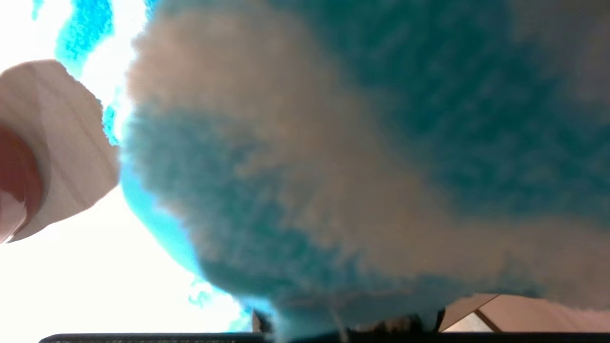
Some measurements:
* **the spot at pixel 132,271 camera distance (millimeters):** 163
* **distance camera to the spot at pixel 71,106 (millimeters):** 149
* **camera depth of the spot at pixel 59,112 (millimeters):** 149
* **the spot at pixel 17,143 z distance from camera (millimeters):** 142
* **estimated depth of the spot at pixel 46,205 (millimeters):** 156
* **the spot at pixel 105,278 range from camera (millimeters):** 164
* **the spot at pixel 94,211 distance from viewpoint (millimeters):** 158
* **range the spot at pixel 94,211 to the spot at pixel 59,112 (millimeters):** 51
